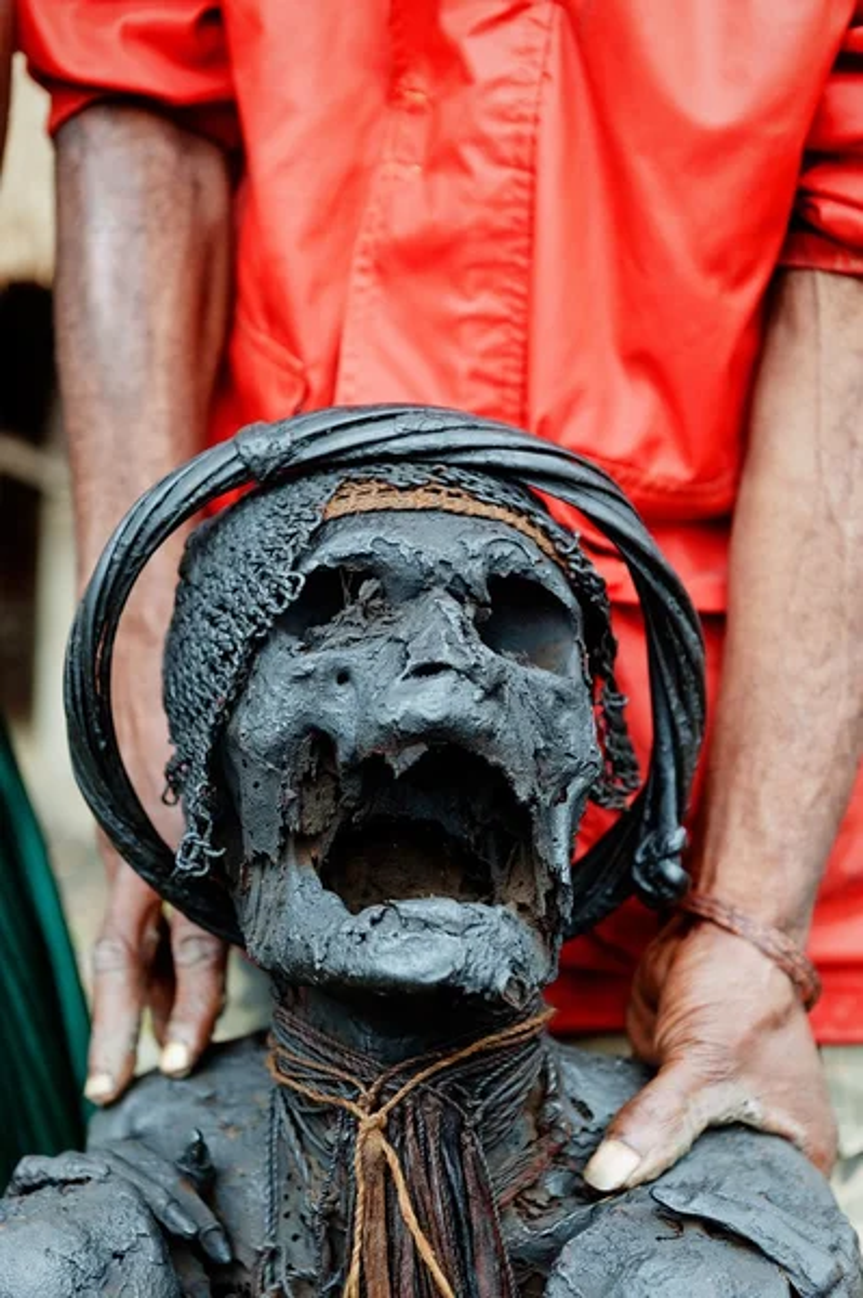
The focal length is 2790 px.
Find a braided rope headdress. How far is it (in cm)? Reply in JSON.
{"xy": [275, 580], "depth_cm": 98.0}
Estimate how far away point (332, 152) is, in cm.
121.1
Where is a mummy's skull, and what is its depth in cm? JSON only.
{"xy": [409, 756], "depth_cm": 93.8}
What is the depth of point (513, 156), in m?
1.18
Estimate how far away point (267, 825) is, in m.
0.97
